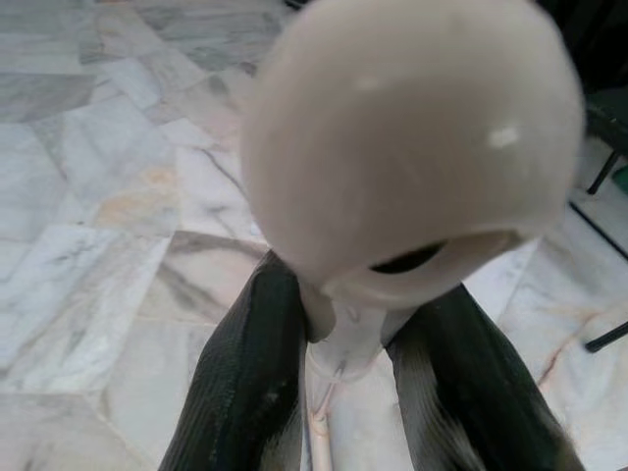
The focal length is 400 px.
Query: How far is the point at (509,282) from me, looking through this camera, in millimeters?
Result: 1013 mm
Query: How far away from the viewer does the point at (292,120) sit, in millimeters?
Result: 58 mm
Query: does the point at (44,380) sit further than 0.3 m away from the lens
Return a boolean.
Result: true
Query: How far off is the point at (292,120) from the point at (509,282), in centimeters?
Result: 108.3 cm
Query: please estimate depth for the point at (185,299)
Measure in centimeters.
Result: 90.0 cm
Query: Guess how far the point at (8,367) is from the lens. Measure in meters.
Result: 0.783 m
